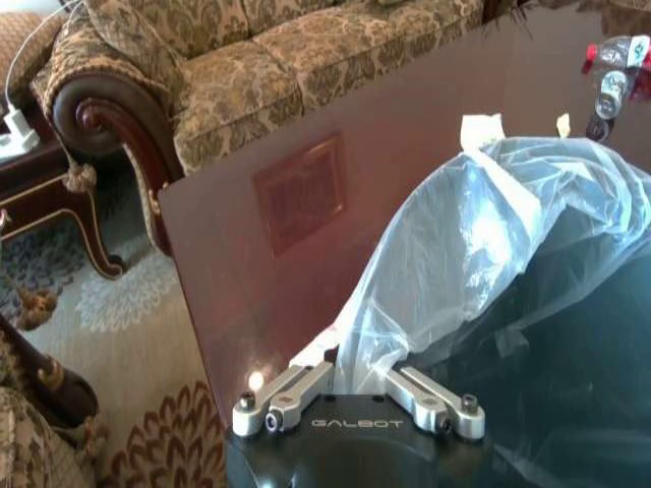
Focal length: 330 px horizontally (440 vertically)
The point at <519, 397> and the point at <194, 436>: which is further from the camera?
[A] the point at <194, 436> [B] the point at <519, 397>
A
Quick one: depth of the point at <624, 86>?
[A] 162.9 centimeters [B] 115.7 centimeters [C] 82.2 centimeters
C
distance from the point at <123, 206> to the point at <294, 61>?
[A] 105.9 centimeters [B] 56.6 centimeters
A
Along the viewing direction, how far away is the point at <123, 206>?
[A] 39.4 centimeters [B] 82.3 centimeters [C] 172.0 centimeters
C
